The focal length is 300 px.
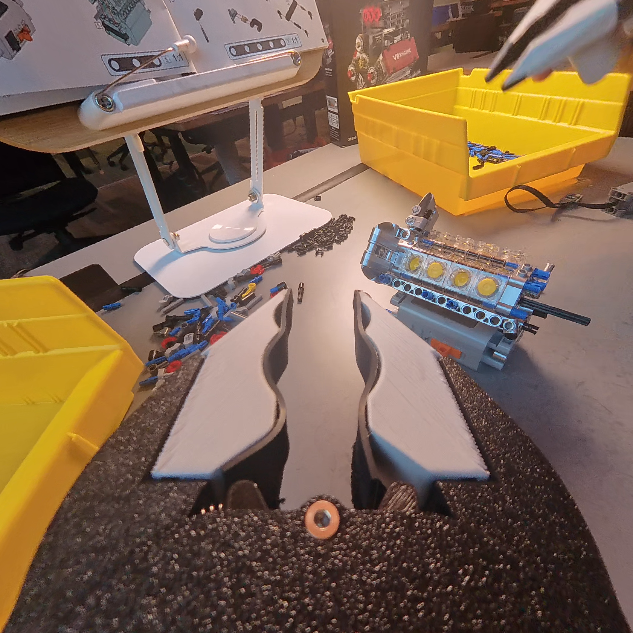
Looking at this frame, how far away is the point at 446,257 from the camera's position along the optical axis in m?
0.198

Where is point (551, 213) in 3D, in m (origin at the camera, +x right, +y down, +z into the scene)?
(0.269, -0.117, 0.340)

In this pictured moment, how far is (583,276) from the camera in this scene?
26.0cm

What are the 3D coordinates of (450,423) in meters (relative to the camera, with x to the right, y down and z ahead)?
(0.033, 0.026, 0.072)

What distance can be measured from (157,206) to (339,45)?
0.446 meters

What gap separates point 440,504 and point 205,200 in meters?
0.552

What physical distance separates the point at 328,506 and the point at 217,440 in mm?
30

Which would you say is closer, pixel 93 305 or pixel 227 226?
pixel 93 305

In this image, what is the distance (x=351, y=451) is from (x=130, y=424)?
5.38 inches

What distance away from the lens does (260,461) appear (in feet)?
0.220

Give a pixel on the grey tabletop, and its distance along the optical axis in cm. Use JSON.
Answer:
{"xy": [592, 435], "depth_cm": 16.5}

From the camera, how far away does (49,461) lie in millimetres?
150

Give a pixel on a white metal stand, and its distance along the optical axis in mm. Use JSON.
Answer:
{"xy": [236, 235], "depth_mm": 384}

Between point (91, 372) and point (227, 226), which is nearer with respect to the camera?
point (91, 372)

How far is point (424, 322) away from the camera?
0.696 feet

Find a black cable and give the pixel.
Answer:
[543, 200]

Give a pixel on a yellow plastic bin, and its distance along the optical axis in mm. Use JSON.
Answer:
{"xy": [44, 357], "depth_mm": 209}

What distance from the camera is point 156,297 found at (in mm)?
332

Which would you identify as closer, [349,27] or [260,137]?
[260,137]

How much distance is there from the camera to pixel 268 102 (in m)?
1.705

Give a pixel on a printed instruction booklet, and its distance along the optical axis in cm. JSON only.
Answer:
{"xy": [122, 16], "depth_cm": 22.2}

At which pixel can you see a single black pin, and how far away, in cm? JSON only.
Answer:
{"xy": [300, 291], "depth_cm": 29.5}

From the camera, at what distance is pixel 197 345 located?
0.262 meters
